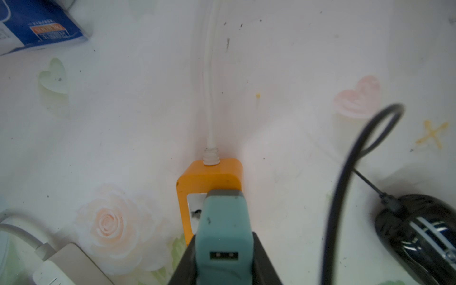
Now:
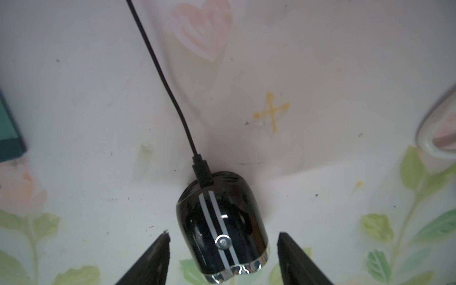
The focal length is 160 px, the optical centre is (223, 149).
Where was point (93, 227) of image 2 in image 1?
[298, 269]
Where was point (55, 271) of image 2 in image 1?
out of view
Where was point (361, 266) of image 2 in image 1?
out of view
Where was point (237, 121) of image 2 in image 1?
[402, 151]
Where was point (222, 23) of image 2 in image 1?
[372, 90]
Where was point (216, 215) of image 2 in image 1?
[433, 233]
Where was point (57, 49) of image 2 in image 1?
[263, 151]
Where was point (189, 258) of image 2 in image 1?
[384, 281]
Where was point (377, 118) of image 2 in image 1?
out of view
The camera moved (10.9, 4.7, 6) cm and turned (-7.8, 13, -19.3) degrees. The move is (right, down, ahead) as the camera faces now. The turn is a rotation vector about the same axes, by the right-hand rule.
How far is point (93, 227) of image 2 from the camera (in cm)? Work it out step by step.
In image 1: (298, 269)
Lens distortion: small, but non-square pixels can throw off triangulation
Estimated depth ~ 13.6 cm
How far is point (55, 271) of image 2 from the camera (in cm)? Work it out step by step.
In image 1: out of view, so can't triangulate
Estimated depth ~ 14.6 cm
